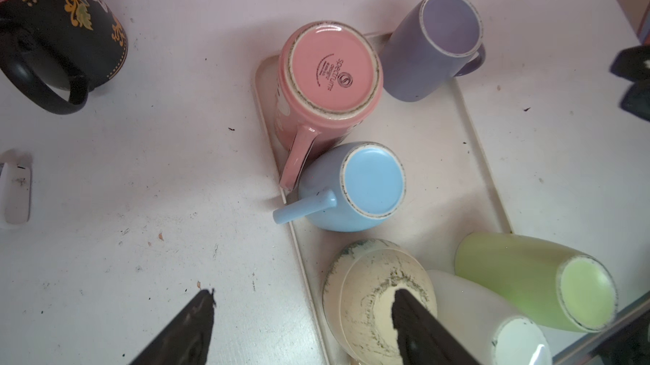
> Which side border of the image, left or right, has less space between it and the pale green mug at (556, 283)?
Right
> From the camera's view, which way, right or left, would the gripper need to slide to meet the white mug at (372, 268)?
Right
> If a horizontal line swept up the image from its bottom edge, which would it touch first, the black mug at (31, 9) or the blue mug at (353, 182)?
The blue mug
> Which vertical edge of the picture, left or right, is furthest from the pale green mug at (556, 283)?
Left
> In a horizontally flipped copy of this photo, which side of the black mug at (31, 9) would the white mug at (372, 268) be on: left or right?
Left
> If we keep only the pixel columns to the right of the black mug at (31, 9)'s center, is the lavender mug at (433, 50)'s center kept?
Yes
